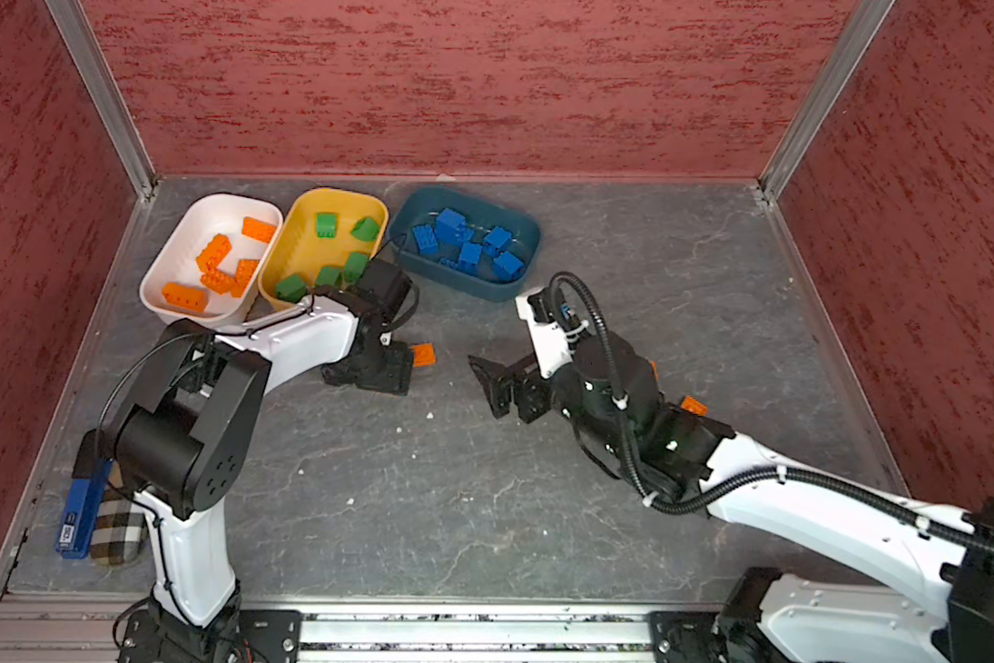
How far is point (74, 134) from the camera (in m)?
1.048
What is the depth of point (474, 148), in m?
1.211
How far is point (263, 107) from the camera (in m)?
1.148
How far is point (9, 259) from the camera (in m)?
0.888
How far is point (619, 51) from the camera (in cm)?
104.4
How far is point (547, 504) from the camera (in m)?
0.870
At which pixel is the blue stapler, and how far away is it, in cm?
(80, 510), 82.2 cm
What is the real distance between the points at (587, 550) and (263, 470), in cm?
43.8
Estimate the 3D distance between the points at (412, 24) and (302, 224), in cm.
38.7
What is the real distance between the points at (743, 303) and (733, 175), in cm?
30.3
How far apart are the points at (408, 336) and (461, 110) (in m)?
0.401
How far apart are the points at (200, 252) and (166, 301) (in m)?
0.099
